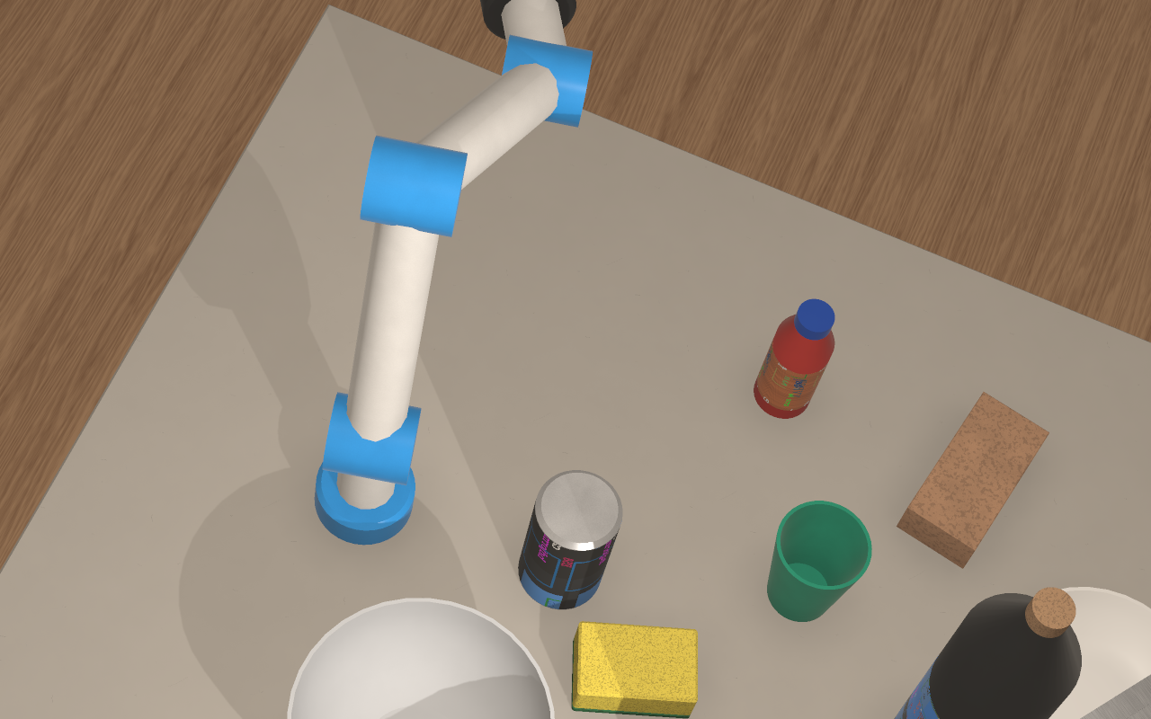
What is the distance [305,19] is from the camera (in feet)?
9.91

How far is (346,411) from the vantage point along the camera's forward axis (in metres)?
1.83

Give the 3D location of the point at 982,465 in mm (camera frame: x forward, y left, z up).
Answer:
(1999, -329, -85)

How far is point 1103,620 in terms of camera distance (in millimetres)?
1971

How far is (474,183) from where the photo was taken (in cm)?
210.8

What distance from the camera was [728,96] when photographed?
120.01 inches

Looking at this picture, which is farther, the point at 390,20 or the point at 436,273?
the point at 390,20

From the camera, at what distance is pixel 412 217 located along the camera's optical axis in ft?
5.53

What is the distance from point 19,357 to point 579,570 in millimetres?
1098

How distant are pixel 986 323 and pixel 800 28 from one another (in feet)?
3.54

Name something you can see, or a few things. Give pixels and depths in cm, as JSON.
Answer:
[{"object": "cup", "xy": [816, 558], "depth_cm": 196.2}, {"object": "can", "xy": [569, 539], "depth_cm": 182.6}]

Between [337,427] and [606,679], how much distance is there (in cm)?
28.0

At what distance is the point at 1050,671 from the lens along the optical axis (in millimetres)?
1671

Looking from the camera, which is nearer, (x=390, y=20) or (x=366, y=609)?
(x=366, y=609)

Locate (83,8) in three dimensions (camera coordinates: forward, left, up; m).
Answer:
(2.984, 0.595, 0.424)

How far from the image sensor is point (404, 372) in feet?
5.87

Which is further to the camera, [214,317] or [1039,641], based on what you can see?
[214,317]

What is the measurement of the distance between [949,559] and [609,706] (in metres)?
0.32
